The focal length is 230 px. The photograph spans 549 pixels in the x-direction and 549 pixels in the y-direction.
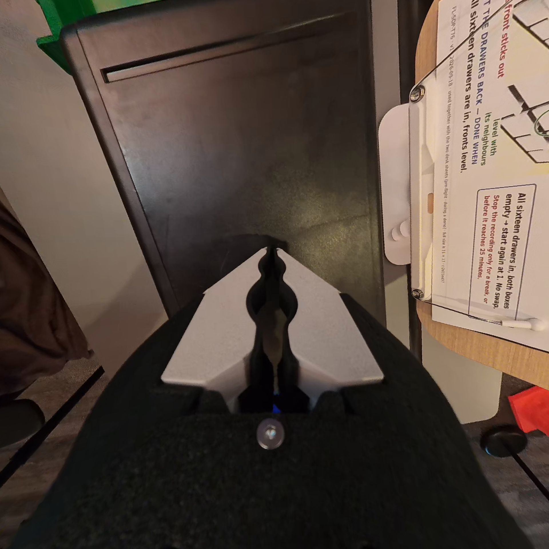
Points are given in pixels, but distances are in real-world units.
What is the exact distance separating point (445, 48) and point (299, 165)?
0.170 metres

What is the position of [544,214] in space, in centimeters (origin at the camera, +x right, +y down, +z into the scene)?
(20.0, -4.5, 17.1)

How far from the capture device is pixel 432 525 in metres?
0.038

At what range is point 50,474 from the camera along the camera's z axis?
1443mm

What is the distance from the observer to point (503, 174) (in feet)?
0.594

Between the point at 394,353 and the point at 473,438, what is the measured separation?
203.5 centimetres

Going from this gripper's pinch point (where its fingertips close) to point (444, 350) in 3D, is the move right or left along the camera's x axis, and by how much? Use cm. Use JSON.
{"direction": "right", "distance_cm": 32.6}

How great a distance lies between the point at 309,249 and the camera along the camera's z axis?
15.4 centimetres

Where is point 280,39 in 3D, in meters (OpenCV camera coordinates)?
(0.003, -0.122, 0.119)

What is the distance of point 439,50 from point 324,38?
137 millimetres

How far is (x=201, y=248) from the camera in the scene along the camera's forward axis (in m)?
0.152

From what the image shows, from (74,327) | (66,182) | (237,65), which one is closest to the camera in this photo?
(237,65)

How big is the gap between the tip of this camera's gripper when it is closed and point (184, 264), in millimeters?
60

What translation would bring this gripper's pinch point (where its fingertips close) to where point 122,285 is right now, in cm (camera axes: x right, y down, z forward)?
(-25.3, 3.3, 23.2)

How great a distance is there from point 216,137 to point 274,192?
45 millimetres

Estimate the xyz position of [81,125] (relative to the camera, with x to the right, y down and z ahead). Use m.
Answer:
(-0.260, -0.201, 0.311)

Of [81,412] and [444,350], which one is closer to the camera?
[444,350]

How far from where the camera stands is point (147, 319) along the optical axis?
0.406m

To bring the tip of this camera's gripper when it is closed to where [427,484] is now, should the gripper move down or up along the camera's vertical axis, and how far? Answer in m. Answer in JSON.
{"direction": "down", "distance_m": 0.054}

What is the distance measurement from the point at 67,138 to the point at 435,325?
0.537 metres

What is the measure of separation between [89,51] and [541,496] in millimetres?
2969

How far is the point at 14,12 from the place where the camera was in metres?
0.272

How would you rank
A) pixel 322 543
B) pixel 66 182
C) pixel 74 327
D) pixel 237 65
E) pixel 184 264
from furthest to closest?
pixel 74 327 > pixel 66 182 > pixel 184 264 > pixel 237 65 > pixel 322 543

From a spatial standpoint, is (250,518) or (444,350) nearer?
(250,518)

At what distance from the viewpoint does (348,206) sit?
147 mm

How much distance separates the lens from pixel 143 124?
0.129m

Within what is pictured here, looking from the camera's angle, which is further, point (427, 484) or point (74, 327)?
point (74, 327)
